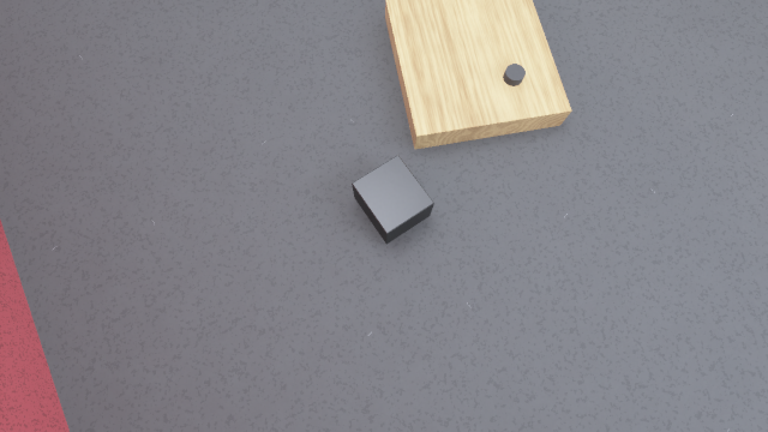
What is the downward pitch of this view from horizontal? 73 deg.
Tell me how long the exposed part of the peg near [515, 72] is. 0.011m.
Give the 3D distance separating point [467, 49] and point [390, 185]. 0.200m.
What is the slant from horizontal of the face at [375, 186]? 0 deg.
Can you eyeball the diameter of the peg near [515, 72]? 0.023m.
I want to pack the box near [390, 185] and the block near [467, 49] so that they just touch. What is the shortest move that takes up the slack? 0.035m.
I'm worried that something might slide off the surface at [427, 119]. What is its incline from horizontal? 0 deg.
